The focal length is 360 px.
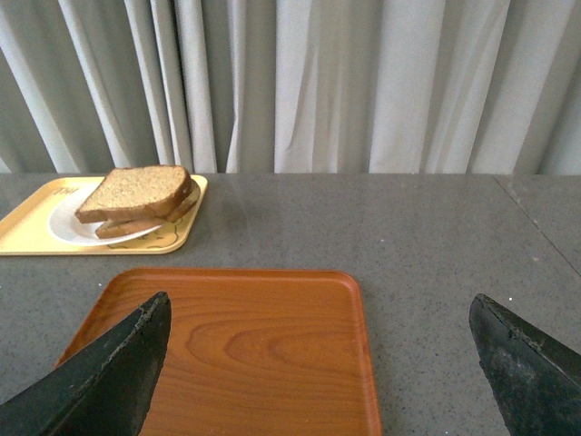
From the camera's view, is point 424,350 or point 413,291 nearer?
point 424,350

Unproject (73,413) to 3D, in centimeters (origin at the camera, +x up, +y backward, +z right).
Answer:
(-3.3, -6.1, -3.7)

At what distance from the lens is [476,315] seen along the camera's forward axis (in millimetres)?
97

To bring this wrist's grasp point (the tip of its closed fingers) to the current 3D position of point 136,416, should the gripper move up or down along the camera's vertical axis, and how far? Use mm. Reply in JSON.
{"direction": "down", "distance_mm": 22}

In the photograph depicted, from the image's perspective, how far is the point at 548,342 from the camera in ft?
0.251

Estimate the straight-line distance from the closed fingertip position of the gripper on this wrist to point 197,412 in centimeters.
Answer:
27.8

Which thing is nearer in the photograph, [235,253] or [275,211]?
[235,253]

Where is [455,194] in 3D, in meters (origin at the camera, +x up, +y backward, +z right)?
(0.048, -0.633, 0.289)

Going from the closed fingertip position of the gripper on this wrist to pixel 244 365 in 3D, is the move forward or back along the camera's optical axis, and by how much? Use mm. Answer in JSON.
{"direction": "forward", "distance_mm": 256}

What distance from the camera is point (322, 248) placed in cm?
51.3

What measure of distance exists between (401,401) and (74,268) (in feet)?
1.437

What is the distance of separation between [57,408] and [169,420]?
0.979 feet

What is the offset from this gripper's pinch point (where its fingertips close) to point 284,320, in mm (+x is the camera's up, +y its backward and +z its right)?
(-86, -302, -15)

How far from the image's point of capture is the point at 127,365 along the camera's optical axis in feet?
0.250

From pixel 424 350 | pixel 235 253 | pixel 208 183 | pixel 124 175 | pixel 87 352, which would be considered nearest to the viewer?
pixel 87 352

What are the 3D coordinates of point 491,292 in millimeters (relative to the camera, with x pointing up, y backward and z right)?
(-85, -436, 244)

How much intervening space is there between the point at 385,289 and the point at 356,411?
162 millimetres

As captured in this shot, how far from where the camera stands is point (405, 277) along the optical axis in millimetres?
460

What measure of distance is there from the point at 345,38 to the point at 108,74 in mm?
410

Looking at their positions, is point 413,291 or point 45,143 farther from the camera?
point 45,143

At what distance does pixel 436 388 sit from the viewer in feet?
1.104

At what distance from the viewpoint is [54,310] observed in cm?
42.6

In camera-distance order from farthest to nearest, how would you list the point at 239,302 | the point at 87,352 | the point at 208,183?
1. the point at 208,183
2. the point at 239,302
3. the point at 87,352

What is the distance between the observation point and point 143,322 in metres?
0.082

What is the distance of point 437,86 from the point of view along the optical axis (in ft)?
1.930

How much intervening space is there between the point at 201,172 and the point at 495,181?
0.561 m

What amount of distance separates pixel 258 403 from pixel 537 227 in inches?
19.28
